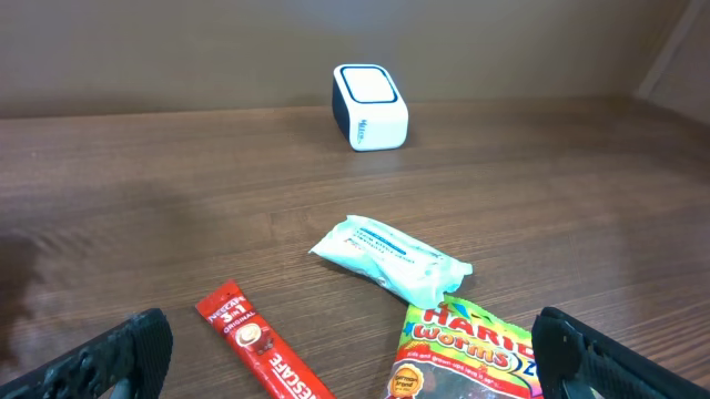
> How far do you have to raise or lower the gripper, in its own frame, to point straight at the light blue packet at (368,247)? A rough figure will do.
The up/down offset of the light blue packet at (368,247) from the tool axis, in the end effector's frame, is 4 inches down.
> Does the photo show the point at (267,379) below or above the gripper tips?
The point at (267,379) appears below the gripper tips in the photo.
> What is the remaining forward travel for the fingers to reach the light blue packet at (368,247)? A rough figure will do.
That'd be 8 inches.
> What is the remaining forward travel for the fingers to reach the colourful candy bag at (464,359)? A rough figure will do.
That'd be 4 inches.
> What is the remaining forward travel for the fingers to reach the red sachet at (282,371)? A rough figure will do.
That'd be 4 inches.
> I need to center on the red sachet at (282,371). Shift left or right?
Left, I think.
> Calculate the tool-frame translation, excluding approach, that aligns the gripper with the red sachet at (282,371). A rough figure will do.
Aligning the claw with the red sachet at (282,371) in the gripper's own frame takes 2 inches left and 5 inches down.
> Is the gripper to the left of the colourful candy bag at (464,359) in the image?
Yes
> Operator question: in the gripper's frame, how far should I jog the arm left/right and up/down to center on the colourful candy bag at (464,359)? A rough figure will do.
The gripper should go 3 inches right and 5 inches down.
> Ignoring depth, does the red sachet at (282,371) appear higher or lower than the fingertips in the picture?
In the picture, the red sachet at (282,371) appears lower than the fingertips.
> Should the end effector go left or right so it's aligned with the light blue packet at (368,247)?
Right!
